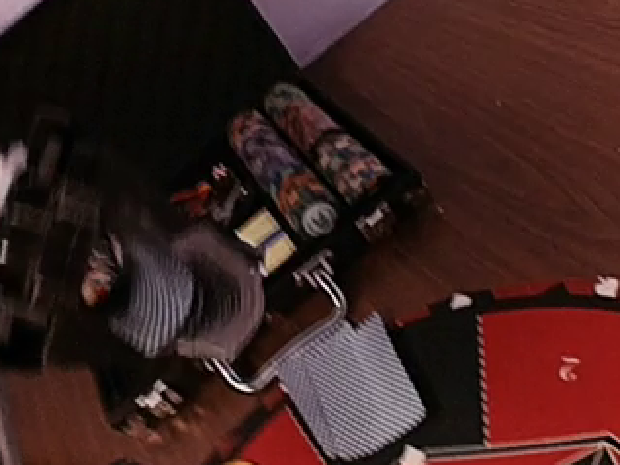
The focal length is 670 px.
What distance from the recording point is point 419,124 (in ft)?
1.776

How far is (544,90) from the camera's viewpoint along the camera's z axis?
49.4 centimetres

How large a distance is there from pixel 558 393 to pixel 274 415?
188 mm

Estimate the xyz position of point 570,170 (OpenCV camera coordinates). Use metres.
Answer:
(0.181, -0.041, 0.437)

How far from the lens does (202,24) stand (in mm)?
603

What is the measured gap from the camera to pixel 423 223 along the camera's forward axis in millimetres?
477

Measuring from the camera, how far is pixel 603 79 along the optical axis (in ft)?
1.543

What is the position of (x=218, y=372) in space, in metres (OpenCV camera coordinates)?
(-0.067, 0.100, 0.469)

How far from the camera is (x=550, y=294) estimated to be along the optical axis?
1.277 feet

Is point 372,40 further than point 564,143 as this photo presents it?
Yes

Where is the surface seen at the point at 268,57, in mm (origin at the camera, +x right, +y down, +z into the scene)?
(-42, -166, 622)

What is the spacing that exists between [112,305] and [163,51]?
0.421m

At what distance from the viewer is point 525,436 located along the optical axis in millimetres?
345

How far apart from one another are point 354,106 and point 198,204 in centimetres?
16.7

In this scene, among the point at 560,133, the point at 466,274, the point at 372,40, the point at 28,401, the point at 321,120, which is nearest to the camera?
the point at 466,274

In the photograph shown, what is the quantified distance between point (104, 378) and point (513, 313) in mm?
315

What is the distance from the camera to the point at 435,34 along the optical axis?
2.002 feet

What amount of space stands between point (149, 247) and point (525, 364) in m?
0.239

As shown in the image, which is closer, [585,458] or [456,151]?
[585,458]

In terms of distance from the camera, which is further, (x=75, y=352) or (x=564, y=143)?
(x=564, y=143)

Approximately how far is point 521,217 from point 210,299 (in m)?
0.276

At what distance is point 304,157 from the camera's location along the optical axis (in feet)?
1.759

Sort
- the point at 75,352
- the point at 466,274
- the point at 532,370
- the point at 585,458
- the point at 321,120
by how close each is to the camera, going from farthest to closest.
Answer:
the point at 321,120 > the point at 466,274 > the point at 532,370 > the point at 585,458 > the point at 75,352
